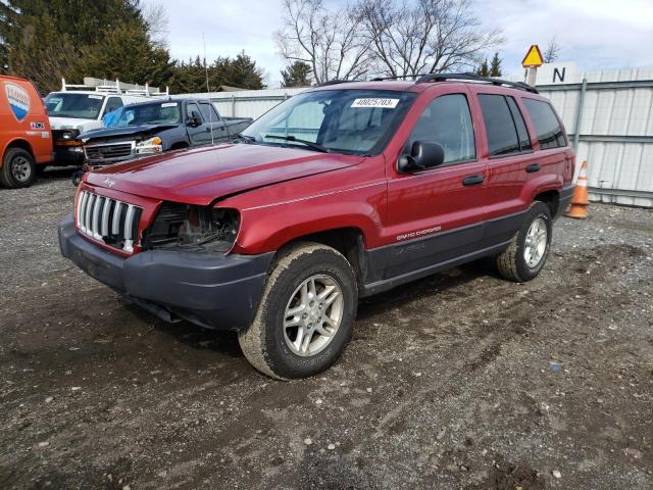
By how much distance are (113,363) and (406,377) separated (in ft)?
6.37

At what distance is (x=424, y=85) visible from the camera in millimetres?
3814

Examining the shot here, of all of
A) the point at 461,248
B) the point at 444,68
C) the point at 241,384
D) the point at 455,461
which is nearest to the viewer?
the point at 455,461

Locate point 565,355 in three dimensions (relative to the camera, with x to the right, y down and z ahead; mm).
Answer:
(1739, 805, 3619)

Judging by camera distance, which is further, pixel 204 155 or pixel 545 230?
pixel 545 230

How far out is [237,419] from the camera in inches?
108

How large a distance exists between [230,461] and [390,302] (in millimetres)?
2454

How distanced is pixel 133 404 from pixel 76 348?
0.96 metres

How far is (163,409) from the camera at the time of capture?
2.82m

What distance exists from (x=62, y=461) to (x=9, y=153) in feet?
30.4

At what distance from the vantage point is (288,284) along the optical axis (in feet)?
9.43

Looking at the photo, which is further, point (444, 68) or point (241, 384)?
point (444, 68)

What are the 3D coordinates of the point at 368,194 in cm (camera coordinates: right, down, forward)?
(27, -33, 323)

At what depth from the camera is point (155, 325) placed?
3893mm

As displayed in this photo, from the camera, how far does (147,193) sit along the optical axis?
112 inches

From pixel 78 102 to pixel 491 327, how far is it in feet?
38.7

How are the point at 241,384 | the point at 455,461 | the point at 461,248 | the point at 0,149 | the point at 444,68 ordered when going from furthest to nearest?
the point at 444,68
the point at 0,149
the point at 461,248
the point at 241,384
the point at 455,461

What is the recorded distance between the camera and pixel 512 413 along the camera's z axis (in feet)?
9.43

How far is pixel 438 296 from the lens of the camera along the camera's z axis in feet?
15.7

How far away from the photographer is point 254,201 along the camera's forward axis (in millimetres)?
2701

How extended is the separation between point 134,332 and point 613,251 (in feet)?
19.9

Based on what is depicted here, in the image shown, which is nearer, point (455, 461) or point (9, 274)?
point (455, 461)

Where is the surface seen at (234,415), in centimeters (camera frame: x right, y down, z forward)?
(-52, 95, 278)
